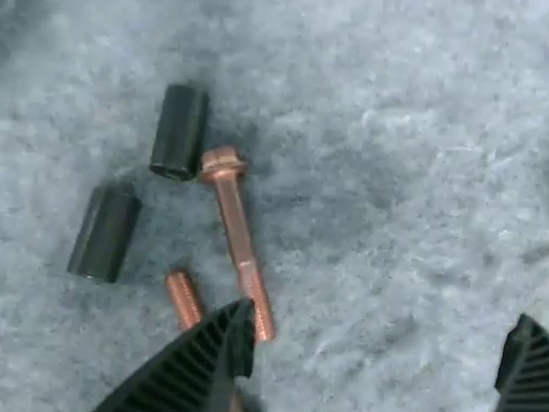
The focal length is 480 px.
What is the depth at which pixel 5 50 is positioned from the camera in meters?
0.211

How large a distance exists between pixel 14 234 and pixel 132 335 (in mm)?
61

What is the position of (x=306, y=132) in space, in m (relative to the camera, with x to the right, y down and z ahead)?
(0.013, -0.030, 0.196)

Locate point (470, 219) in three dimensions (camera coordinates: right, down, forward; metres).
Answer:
(0.076, 0.005, 0.184)

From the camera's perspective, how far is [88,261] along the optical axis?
6.90 inches

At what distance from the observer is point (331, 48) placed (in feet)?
0.670

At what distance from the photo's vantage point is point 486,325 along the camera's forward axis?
0.174 metres

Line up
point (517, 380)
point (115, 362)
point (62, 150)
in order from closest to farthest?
point (517, 380), point (115, 362), point (62, 150)

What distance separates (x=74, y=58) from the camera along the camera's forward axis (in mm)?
209

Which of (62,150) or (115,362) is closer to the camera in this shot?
(115,362)

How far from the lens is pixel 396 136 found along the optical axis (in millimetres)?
193

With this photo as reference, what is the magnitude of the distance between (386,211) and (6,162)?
152 mm

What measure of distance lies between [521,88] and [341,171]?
82 mm

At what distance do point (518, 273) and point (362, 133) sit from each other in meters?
0.080

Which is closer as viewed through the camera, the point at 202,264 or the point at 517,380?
the point at 517,380

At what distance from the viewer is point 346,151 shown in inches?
7.59

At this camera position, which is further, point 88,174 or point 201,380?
point 88,174

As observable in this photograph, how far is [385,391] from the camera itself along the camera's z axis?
0.171 m

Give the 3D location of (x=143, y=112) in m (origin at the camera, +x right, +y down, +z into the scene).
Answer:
(-0.053, -0.038, 0.201)

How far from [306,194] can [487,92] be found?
8.6cm

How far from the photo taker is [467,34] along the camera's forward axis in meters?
0.203

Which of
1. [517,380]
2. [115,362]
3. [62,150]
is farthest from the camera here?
[62,150]

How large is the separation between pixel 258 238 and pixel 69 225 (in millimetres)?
74
